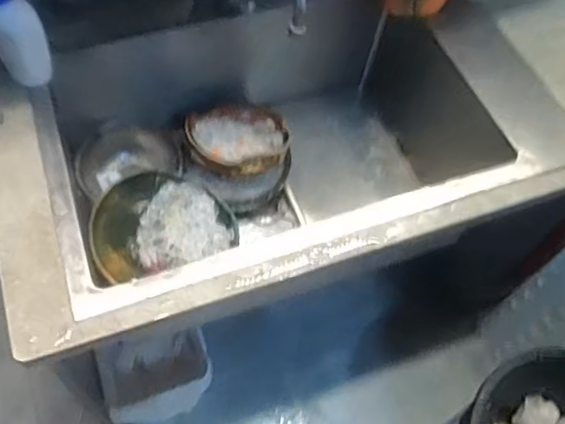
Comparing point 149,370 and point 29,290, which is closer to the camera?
point 29,290

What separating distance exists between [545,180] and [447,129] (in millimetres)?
295

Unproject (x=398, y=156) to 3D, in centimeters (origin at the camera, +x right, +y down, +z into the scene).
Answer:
(27.8, -13.5, 145.3)

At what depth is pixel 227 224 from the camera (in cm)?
116.4

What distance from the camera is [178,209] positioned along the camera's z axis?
1164 mm

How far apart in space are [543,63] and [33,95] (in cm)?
98.1

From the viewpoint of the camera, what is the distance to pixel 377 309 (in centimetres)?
172.2

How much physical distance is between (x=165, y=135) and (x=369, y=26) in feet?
1.79

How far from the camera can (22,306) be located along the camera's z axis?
32.79 inches

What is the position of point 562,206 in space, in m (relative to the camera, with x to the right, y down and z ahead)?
(0.632, -0.016, 1.399)

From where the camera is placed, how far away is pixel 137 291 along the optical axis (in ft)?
2.82

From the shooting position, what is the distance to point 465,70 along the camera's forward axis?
121.7 cm

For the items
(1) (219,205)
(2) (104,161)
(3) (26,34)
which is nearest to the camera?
(3) (26,34)

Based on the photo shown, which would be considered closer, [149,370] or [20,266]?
[20,266]

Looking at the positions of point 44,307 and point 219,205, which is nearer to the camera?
point 44,307

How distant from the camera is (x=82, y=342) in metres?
0.82

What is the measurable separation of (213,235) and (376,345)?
821mm

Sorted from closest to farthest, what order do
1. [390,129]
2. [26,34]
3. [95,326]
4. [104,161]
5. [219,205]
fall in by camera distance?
[95,326], [26,34], [219,205], [104,161], [390,129]

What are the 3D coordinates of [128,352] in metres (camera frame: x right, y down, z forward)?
(-0.395, 0.354, 1.528)

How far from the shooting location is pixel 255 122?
1.31m

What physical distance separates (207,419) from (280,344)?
10.98 inches

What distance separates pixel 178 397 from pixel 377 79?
2.956 feet

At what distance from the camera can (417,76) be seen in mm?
1345
